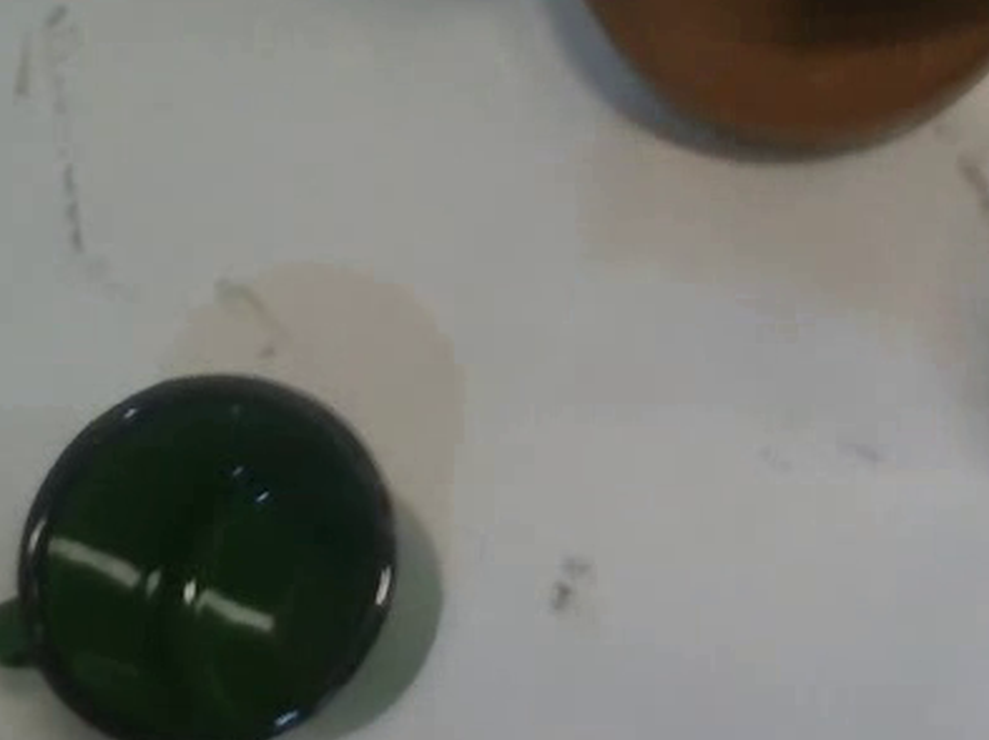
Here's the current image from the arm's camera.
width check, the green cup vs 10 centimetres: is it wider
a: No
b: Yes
a: No
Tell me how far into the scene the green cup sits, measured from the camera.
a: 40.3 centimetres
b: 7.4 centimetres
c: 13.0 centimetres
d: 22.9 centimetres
a: 40.3 centimetres
